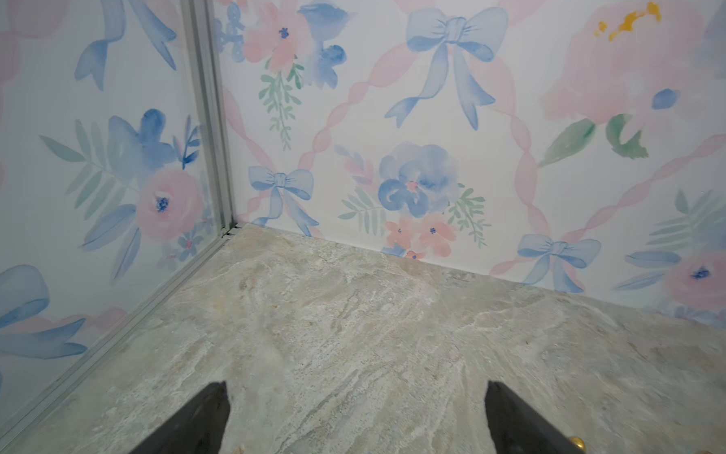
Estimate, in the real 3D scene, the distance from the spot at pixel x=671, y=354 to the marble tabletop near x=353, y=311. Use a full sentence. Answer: Measured in 3D, the distance from the spot at pixel x=671, y=354 to the marble tabletop near x=353, y=311 is 20.9 in.
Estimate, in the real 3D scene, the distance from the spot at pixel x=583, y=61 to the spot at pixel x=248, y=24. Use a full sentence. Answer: Measured in 3D, the distance from the spot at pixel x=583, y=61 to the spot at pixel x=248, y=24 is 20.4 in.
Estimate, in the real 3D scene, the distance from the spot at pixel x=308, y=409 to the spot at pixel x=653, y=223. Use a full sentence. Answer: Measured in 3D, the distance from the spot at pixel x=308, y=409 to the spot at pixel x=653, y=223 is 25.1 in.
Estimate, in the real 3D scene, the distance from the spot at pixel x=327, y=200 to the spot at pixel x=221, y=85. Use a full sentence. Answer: Measured in 3D, the distance from the spot at pixel x=327, y=200 to the spot at pixel x=221, y=85 is 10.8 in.
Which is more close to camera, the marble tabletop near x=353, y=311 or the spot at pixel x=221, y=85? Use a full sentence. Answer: Weighing the marble tabletop near x=353, y=311 against the spot at pixel x=221, y=85 for camera distance, the nearer is the marble tabletop near x=353, y=311.
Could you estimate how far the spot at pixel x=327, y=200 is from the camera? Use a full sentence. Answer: The z-distance from the camera to the spot at pixel x=327, y=200 is 22.7 in.
